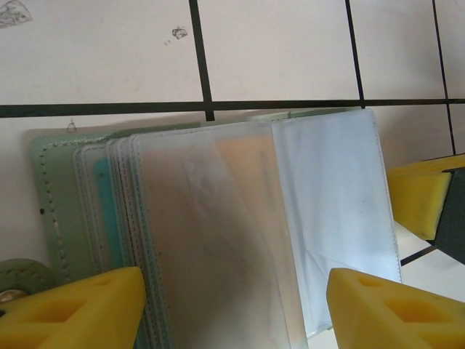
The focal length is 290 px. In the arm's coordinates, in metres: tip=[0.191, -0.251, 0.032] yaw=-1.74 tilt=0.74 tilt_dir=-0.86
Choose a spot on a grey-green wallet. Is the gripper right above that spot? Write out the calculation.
Grey-green wallet: pixel (54, 211)
Spot straight below the gripper: (220, 274)
Error right in the image ≈ -0.052 m
Error up in the image ≈ 0.023 m
Image right, in the arm's axes = (cos(yaw), sin(yaw)) = (cos(-1.74), sin(-1.74)) = (-0.168, -0.986)
Image up, in the arm's axes = (-sin(yaw), cos(yaw)) = (0.986, -0.168)
Move = error right × image right + error up × image up = -0.052 × (-0.168, -0.986) + 0.023 × (0.986, -0.168) = (0.031, 0.047) m
Target = tip + move = (0.191, -0.251) + (0.031, 0.047) = (0.222, -0.204) m
Distance to move = √(0.031² + 0.047²) = 0.056 m
Lined up (within 0.02 m)? 0.056 ≥ 0.02, so no
